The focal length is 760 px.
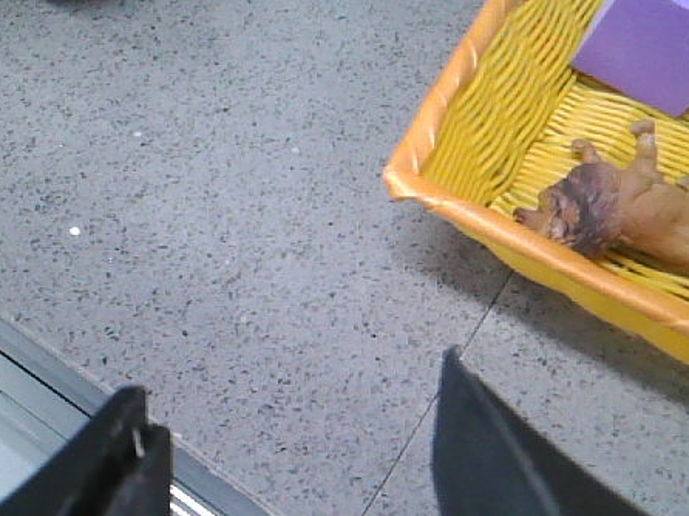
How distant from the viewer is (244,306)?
1.086 feet

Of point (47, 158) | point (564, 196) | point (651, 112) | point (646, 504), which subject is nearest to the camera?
point (646, 504)

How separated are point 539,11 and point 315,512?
0.827ft

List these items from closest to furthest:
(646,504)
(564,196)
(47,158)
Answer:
(646,504) → (564,196) → (47,158)

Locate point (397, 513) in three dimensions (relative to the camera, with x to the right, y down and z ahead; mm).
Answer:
(19, 95, 292)

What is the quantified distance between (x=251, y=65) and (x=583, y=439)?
0.801ft

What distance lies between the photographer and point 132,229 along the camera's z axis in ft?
1.138

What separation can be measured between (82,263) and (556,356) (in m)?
0.210

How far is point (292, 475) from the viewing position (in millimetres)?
296

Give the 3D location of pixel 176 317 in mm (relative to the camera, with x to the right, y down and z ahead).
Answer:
(-73, 26, 326)

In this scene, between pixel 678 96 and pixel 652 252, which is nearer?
pixel 652 252

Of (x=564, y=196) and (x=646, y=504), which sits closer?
(x=646, y=504)

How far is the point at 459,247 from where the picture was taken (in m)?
0.354

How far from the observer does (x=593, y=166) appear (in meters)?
0.332

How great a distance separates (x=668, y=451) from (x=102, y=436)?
0.900 feet

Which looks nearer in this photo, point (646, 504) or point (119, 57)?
point (646, 504)

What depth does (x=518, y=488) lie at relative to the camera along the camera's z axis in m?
0.083

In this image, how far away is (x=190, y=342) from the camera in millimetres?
321

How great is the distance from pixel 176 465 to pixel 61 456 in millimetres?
240

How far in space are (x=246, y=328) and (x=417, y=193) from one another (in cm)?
9.8

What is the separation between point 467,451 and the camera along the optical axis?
10.0 cm

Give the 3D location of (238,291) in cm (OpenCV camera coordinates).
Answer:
(-4.7, 1.5, 33.4)

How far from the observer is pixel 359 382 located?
31.7 centimetres
